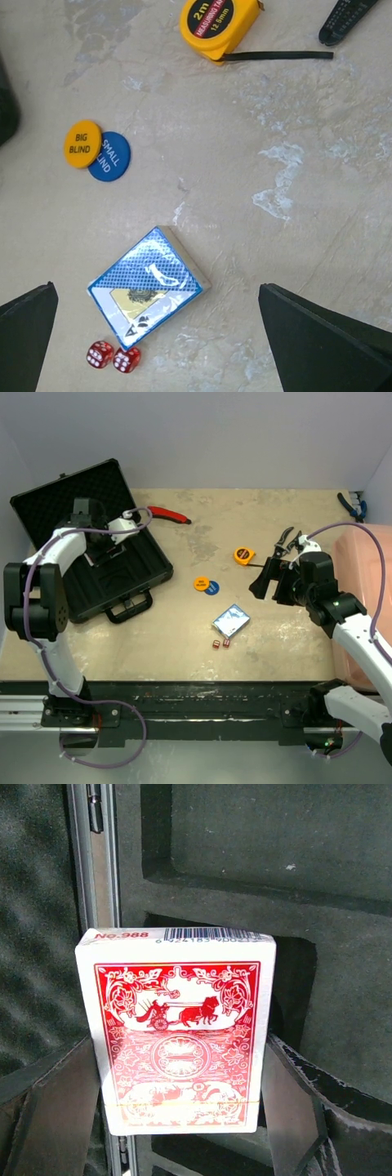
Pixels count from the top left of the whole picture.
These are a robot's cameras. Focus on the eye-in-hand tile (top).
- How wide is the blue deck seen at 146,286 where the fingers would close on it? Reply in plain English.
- Close to 6.4 cm.
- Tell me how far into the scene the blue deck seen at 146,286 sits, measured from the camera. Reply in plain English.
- 29.5 cm.
